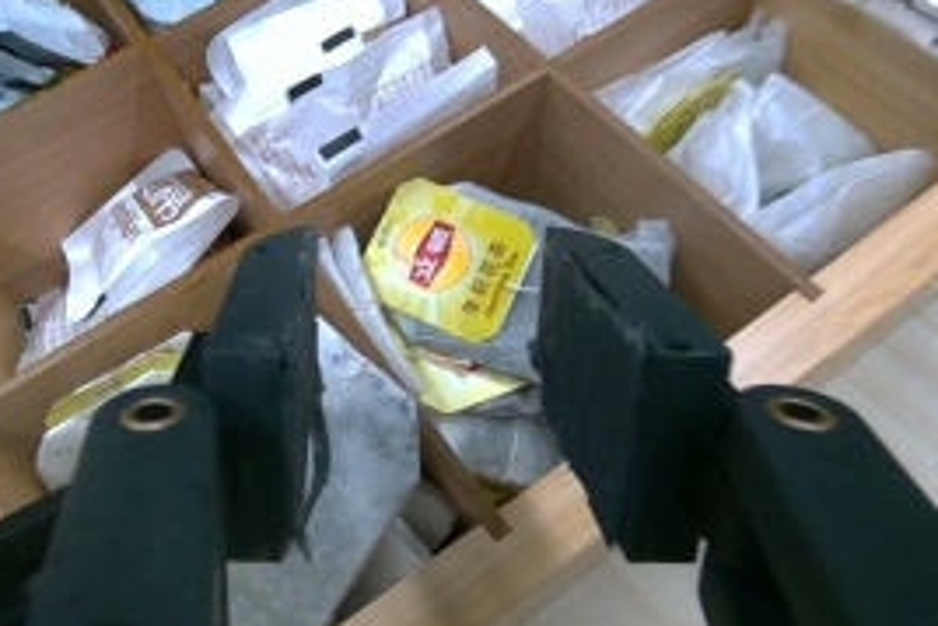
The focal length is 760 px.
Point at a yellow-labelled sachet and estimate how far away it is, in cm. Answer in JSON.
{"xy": [449, 253], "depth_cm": 15.9}
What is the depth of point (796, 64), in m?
0.190
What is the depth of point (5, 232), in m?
0.202
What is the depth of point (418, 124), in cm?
16.6
